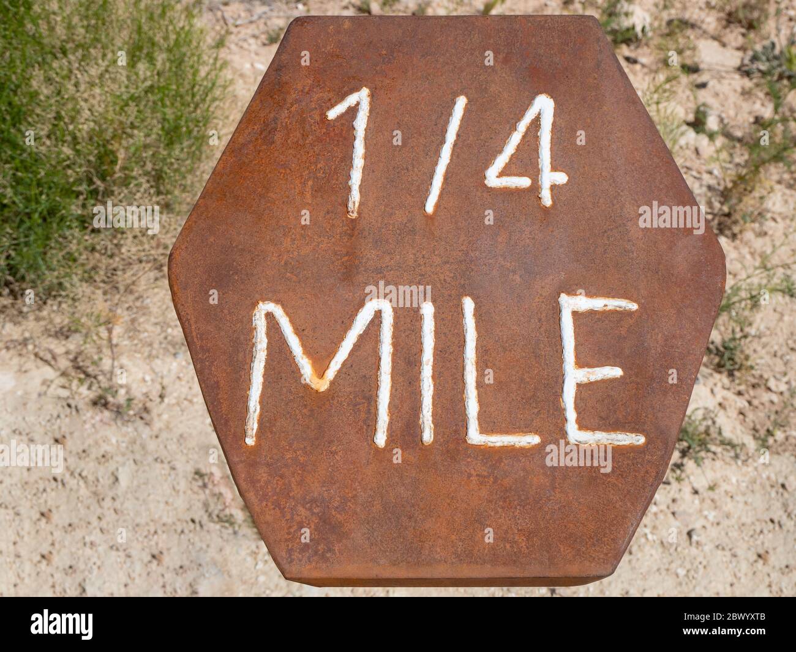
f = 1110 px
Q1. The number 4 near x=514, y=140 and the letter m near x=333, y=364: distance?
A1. approximately 4.1 inches

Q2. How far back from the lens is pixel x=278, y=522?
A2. approximately 15.0 inches

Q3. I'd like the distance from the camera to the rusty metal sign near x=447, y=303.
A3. approximately 15.4 inches

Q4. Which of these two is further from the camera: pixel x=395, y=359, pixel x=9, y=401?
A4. pixel x=9, y=401

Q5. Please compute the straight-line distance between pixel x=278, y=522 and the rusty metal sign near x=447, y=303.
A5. approximately 3.8 inches

